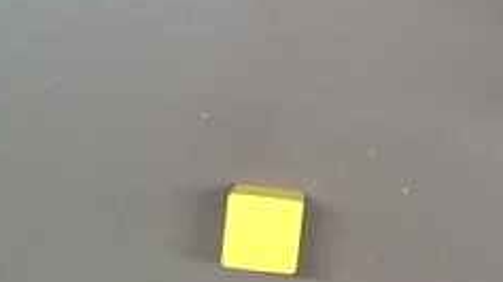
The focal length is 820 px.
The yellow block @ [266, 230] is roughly 5 cm across.
